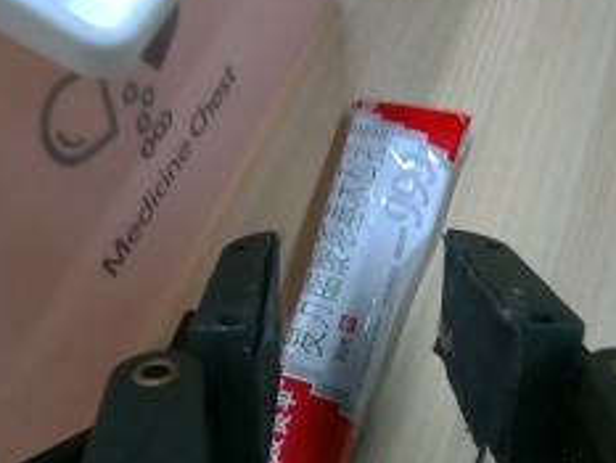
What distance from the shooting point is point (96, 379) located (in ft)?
0.391

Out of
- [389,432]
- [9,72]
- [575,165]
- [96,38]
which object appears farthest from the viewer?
[575,165]

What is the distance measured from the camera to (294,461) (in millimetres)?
114

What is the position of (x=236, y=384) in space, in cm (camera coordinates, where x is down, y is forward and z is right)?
(1.8, 6.8, -0.8)

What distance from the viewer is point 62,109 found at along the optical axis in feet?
0.293

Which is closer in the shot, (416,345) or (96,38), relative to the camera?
(96,38)

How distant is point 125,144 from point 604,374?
87mm

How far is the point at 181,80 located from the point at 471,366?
8.0cm

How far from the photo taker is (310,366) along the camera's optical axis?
0.395 feet

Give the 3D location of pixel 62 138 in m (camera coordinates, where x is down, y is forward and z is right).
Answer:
(-0.015, 0.092, -0.039)

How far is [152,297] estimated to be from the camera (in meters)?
0.138

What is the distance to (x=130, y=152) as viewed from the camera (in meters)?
0.110

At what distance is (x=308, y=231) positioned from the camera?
156mm

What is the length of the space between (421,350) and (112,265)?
7.4cm

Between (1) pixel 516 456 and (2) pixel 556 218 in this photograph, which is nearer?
(1) pixel 516 456

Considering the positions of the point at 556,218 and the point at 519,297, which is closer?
the point at 519,297

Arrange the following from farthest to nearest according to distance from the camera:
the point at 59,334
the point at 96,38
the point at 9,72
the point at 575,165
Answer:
1. the point at 575,165
2. the point at 59,334
3. the point at 9,72
4. the point at 96,38

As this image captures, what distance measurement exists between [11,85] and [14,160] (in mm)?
11

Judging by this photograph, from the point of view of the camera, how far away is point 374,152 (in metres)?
0.146

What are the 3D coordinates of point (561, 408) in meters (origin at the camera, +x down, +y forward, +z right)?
(0.022, 0.069, 0.031)

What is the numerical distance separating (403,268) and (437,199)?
0.023 meters

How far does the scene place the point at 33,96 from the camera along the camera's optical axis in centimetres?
8.3
